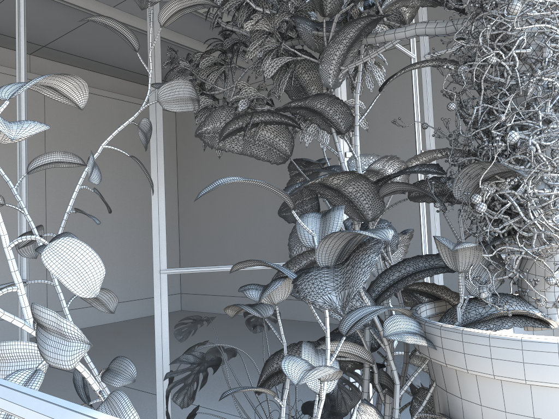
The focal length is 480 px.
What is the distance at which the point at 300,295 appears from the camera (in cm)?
73

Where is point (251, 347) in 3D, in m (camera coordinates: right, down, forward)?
(-0.33, 1.63, 5.69)

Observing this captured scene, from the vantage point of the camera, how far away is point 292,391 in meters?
4.00

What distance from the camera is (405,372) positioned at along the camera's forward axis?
4.06 ft

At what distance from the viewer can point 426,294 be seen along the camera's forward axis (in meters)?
1.28

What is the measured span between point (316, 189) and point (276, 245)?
257 inches

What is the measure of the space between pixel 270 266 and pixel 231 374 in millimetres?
4023

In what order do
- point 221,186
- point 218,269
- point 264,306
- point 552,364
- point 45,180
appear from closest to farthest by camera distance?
point 552,364
point 264,306
point 218,269
point 45,180
point 221,186

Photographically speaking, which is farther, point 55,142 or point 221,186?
point 221,186

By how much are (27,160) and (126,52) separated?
264 inches

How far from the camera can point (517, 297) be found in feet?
3.32

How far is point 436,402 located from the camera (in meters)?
1.02

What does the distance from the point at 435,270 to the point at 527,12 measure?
0.54 metres

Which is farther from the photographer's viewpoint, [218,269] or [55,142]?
[55,142]

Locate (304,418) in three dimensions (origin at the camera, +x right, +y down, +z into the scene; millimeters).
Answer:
(179, 1471, 3411)

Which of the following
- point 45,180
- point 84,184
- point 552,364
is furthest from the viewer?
point 84,184

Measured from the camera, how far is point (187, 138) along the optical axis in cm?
908

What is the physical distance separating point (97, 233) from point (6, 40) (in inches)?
124

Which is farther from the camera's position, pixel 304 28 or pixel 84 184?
pixel 84 184

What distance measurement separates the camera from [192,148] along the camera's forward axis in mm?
8989

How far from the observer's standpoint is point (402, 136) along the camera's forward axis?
644cm

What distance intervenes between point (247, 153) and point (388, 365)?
29.7 inches

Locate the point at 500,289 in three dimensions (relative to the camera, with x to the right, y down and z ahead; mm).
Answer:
(2578, 932, 5639)
